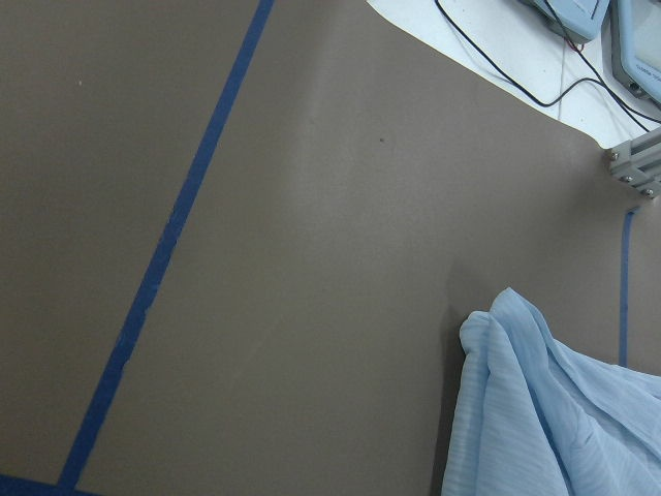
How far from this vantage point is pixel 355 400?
315mm

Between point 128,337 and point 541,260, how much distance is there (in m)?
0.34

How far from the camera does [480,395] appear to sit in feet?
1.12

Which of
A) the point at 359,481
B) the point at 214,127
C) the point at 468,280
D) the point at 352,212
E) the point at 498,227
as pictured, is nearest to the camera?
the point at 359,481

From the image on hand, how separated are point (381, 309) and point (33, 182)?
23.0 centimetres

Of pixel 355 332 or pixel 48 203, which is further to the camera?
pixel 355 332

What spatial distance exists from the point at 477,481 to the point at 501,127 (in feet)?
0.98

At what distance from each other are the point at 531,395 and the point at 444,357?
7.1cm

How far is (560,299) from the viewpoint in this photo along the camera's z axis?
416mm

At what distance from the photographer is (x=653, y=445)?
40.8 cm

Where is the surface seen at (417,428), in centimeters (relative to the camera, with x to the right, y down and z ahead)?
(5.9, 12.1, 32.8)

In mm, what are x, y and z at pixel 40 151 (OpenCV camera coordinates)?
(-167, -57, 276)

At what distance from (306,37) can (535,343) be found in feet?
0.96

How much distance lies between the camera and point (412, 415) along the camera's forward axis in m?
0.33

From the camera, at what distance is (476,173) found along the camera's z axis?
414 mm

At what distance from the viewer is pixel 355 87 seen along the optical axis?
1.258 feet

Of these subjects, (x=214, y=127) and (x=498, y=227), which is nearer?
(x=214, y=127)

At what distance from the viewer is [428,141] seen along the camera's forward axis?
0.40 meters

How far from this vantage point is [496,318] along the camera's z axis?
1.190ft

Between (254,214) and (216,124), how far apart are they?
2.64 inches

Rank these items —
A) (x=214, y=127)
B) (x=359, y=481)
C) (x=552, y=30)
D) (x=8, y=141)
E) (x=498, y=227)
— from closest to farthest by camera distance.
(x=8, y=141) < (x=359, y=481) < (x=214, y=127) < (x=498, y=227) < (x=552, y=30)

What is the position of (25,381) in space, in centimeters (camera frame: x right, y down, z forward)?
(-15.6, 6.7, 24.4)

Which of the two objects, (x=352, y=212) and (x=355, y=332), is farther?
(x=352, y=212)
